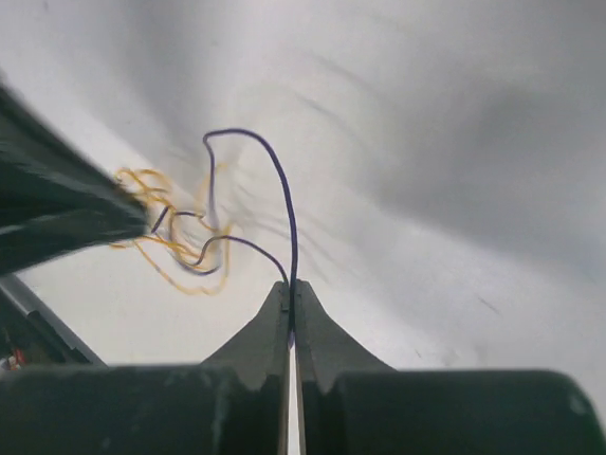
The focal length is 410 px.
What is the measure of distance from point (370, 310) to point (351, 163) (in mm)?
73

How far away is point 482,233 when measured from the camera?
0.537ft

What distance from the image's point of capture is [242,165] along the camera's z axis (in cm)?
21.4

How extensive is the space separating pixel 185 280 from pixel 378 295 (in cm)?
13.3

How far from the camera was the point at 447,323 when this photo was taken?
18.4cm

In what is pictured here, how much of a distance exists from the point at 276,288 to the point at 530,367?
122 mm

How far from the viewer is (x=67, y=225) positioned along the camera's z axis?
0.167 metres

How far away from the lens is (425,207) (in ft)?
0.566

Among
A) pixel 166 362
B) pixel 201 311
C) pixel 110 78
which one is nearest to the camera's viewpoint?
pixel 110 78

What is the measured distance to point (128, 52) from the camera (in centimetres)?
22.9

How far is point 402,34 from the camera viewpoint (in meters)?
0.156

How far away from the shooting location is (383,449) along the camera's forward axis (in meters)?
0.029

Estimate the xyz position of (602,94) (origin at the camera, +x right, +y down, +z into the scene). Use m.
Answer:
(0.094, -0.042, 0.132)

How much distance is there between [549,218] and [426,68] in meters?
0.071

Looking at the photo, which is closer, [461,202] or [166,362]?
[461,202]

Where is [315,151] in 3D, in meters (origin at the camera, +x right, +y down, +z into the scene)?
(0.006, -0.034, 0.190)

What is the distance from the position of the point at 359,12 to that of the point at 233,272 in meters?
0.151

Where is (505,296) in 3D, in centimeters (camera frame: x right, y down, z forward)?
(8.2, 2.8, 16.7)

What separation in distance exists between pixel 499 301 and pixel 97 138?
0.252 metres

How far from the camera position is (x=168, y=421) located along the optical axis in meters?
0.030

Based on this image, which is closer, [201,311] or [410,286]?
[410,286]

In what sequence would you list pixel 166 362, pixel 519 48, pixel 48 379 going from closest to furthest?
pixel 48 379
pixel 519 48
pixel 166 362
